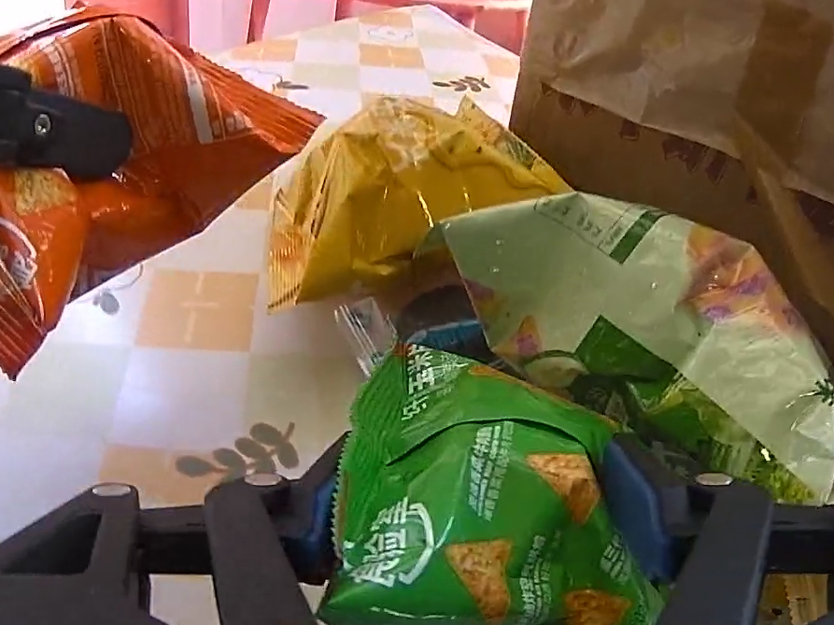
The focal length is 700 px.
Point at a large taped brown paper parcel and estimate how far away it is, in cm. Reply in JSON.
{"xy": [816, 83], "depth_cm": 23.7}
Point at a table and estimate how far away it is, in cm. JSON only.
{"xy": [190, 317], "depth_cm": 29.7}
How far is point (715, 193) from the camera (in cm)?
28.9
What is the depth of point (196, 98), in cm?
17.3
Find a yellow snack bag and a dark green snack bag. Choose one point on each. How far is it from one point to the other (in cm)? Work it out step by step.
Yellow snack bag: pixel (387, 186), depth ≈ 26.9 cm
Dark green snack bag: pixel (489, 504), depth ≈ 10.4 cm
Difference in the image plane ≈ 8.1 cm
Depth difference = 26.9 − 10.4 = 16.5 cm
Straight-line distance = √(difference in the image plane² + depth difference²) = √(8.1² + 16.5²) = 18.4 cm
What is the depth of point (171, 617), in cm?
18.9
